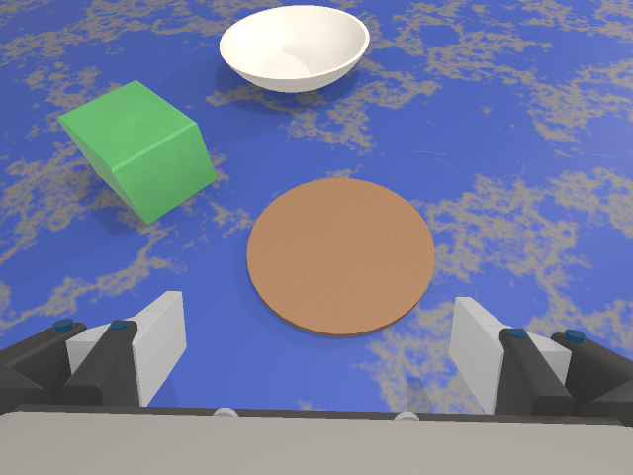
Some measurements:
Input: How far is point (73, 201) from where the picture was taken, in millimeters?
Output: About 227 mm from the camera.
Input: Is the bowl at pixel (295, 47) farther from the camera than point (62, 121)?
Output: yes
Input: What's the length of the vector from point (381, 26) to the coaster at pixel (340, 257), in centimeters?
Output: Just about 26.9 cm.
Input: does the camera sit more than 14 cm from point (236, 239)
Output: yes
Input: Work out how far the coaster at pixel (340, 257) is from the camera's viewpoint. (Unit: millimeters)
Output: 190 mm from the camera.
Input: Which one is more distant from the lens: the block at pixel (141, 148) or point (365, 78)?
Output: Point (365, 78) is further away.
